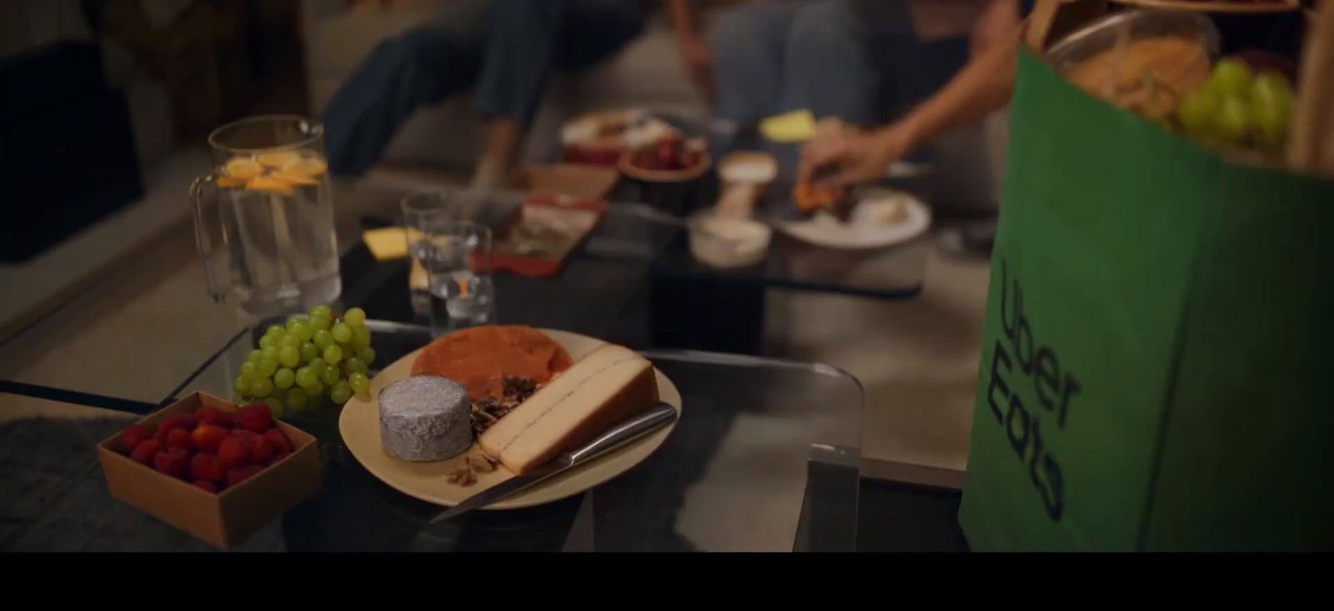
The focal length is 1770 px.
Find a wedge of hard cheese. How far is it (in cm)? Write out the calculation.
Position in the image: (573, 408)
Edge pixels: (491, 455), (651, 363)
Span in pixels = sqrt((651 - 491)**2 + (455 - 363)**2) = 185 px
Actual span ~ 14.7 cm
Depth = focal length * actual span / span in pixels = 1770 * 14.7 / 185 = 140.6 cm
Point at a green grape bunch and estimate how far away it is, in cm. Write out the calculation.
Position in the image: (308, 362)
Edge pixels: (233, 388), (370, 339)
Span in pixels = sqrt((370 - 233)**2 + (388 - 339)**2) = 145 px
Actual span ~ 12.3 cm
Depth = focal length * actual span / span in pixels = 1770 * 12.3 / 145 = 150.1 cm
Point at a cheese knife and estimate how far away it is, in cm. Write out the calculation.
Position in the image: (570, 458)
Edge pixels: (431, 522), (674, 410)
Span in pixels = sqrt((674 - 431)**2 + (522 - 410)**2) = 268 px
Actual span ~ 21.2 cm
Depth = focal length * actual span / span in pixels = 1770 * 21.2 / 268 = 140.0 cm
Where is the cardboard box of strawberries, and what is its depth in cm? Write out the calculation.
Position in the image: (213, 467)
Edge pixels: (103, 462), (319, 473)
Span in pixels = sqrt((319 - 103)**2 + (473 - 462)**2) = 216 px
Actual span ~ 16.2 cm
Depth = focal length * actual span / span in pixels = 1770 * 16.2 / 216 = 132.8 cm
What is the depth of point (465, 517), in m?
1.358
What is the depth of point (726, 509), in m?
1.419
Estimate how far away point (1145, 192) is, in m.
0.992
